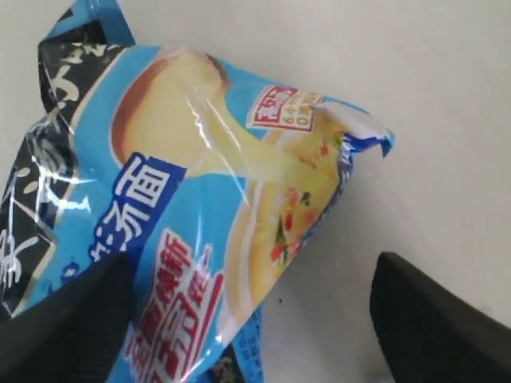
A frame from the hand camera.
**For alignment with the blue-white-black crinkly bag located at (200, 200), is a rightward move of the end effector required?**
no

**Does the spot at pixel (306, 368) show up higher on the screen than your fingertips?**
no

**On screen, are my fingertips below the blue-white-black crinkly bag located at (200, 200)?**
yes

